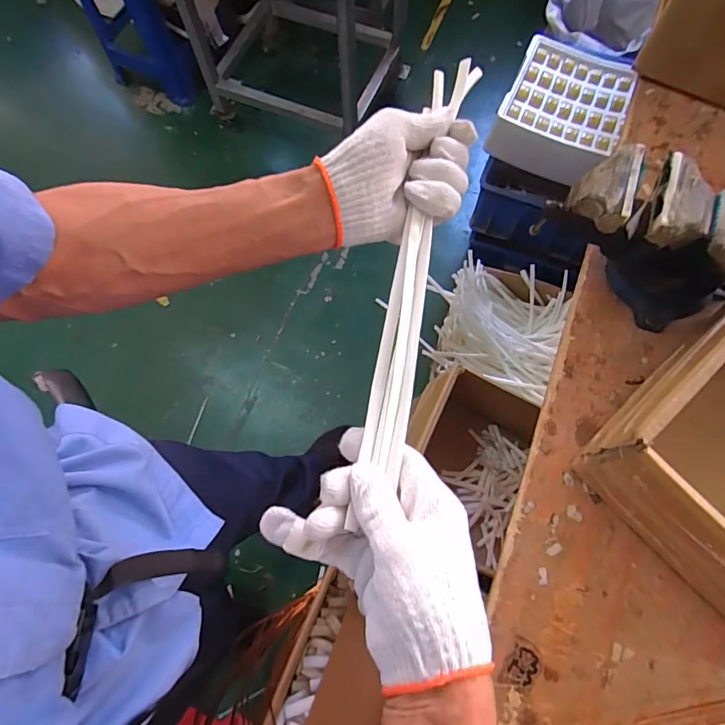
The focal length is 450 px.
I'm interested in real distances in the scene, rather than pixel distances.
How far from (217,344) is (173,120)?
0.99 m

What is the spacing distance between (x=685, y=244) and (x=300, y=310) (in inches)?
43.78

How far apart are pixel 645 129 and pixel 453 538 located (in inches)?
30.73

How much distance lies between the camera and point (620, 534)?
1.770ft

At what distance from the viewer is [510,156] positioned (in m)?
1.19

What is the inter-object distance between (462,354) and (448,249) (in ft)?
1.84

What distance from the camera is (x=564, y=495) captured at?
56.2cm

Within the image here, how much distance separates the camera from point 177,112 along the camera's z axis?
1.74m

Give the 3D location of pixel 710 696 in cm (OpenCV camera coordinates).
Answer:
(37.7, 36.2, 48.8)

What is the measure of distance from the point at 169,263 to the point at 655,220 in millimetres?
509

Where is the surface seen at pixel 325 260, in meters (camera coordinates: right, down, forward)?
(-0.124, -0.344, 1.526)

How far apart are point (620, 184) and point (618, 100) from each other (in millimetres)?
818

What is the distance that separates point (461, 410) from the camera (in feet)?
3.36

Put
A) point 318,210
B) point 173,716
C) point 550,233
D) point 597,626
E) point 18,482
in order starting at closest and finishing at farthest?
1. point 18,482
2. point 318,210
3. point 597,626
4. point 173,716
5. point 550,233

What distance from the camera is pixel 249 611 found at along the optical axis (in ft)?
3.96

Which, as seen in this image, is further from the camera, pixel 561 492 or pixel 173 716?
pixel 173 716

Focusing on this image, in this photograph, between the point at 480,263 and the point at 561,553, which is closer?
the point at 561,553

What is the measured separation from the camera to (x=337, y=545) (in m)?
0.31

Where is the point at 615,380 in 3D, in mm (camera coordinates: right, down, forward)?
(339, 24, 605)

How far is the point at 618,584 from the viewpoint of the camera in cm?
52.7

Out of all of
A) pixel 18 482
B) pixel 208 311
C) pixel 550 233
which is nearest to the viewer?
pixel 18 482

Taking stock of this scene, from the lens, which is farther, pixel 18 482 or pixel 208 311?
pixel 208 311

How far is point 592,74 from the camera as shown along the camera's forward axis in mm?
1145
